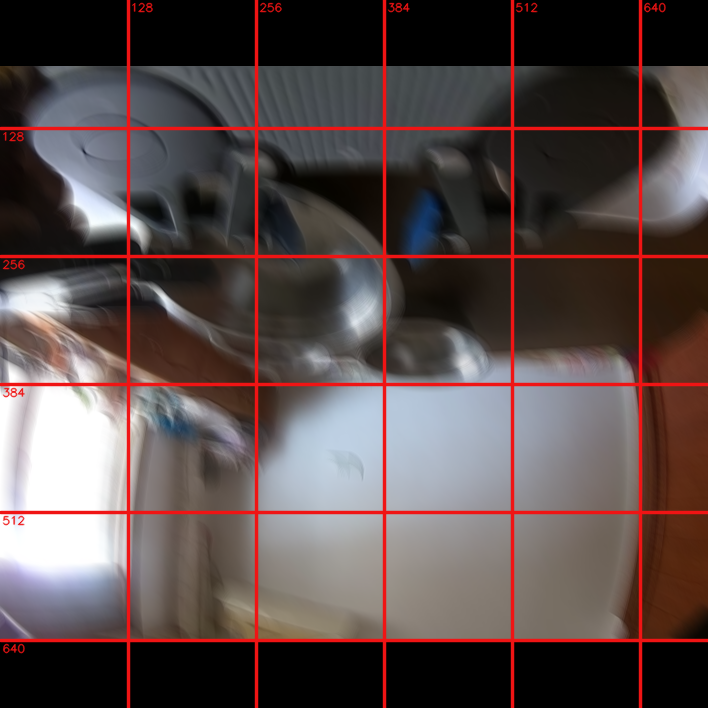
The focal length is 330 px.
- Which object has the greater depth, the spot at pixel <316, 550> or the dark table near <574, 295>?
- The spot at pixel <316, 550>
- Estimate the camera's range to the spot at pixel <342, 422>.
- 1.95 metres
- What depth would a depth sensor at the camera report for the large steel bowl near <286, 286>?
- 0.23 metres
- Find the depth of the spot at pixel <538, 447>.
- 1.58 metres
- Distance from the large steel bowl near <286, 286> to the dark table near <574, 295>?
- 0.24 metres
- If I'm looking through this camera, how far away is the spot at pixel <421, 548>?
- 1.51 metres
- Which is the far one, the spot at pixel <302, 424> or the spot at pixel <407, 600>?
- The spot at pixel <302, 424>
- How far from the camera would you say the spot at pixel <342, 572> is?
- 1.54 metres
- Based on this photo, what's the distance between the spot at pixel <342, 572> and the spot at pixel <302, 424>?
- 0.97 metres
